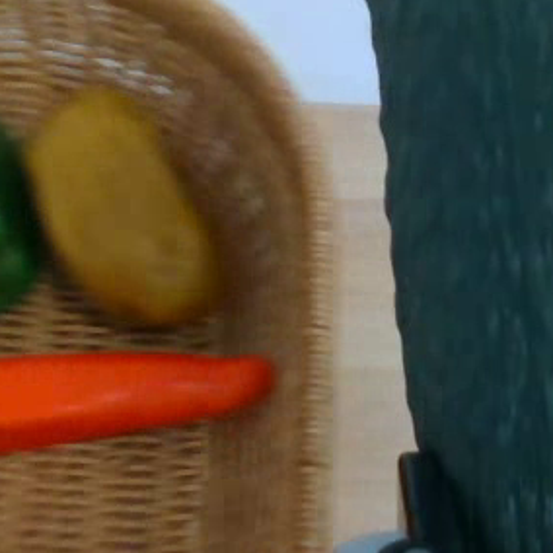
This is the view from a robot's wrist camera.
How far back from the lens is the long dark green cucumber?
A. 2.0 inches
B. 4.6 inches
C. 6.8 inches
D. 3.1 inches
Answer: C
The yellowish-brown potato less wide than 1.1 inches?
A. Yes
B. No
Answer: B
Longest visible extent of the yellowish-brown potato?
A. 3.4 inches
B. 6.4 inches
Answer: A
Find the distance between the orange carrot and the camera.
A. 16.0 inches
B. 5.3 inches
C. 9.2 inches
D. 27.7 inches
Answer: A
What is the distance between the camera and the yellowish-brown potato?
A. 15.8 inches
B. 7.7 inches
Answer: A
